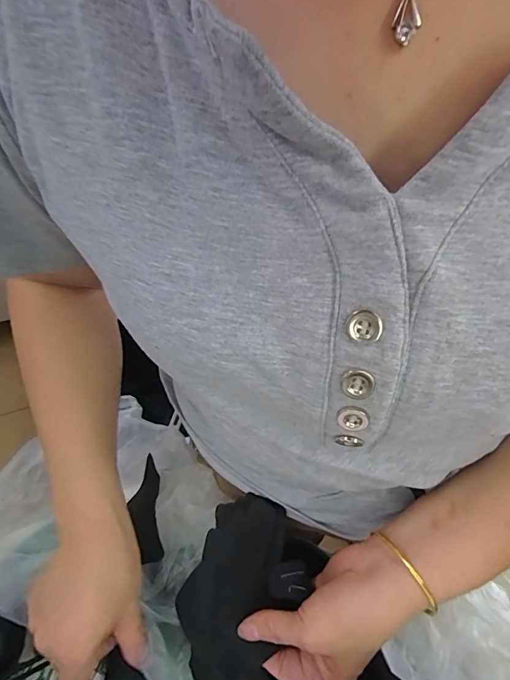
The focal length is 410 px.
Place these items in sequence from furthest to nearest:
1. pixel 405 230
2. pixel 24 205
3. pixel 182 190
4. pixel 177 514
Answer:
pixel 177 514 > pixel 24 205 > pixel 182 190 > pixel 405 230

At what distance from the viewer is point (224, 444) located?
33.9 cm

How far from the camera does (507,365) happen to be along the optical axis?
0.444 feet

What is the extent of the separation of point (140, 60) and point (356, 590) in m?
0.292

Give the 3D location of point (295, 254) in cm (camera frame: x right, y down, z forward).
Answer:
(1.5, -3.0, 14.7)

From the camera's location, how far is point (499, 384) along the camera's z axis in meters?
0.139

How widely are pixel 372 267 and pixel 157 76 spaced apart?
0.100 meters

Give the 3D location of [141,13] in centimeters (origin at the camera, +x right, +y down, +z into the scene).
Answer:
(-3.8, -10.9, 14.3)

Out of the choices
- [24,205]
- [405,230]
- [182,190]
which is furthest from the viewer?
[24,205]

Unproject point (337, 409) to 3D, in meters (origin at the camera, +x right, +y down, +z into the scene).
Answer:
(0.033, 0.028, 0.161)

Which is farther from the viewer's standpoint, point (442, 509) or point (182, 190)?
point (442, 509)

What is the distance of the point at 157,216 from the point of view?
152 mm

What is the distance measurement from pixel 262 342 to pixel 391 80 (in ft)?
0.312

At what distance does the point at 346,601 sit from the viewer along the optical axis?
9.69 inches

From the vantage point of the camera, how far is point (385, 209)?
0.131 metres

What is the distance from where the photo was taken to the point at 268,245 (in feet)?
0.489

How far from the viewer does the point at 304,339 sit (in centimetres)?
15.3

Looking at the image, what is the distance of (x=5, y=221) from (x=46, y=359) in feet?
0.319

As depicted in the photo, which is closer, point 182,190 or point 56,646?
point 182,190

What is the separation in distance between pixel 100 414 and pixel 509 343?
29.2cm

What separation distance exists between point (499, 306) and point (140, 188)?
13.0 centimetres

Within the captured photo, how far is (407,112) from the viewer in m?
0.133

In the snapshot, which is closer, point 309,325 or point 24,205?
point 309,325
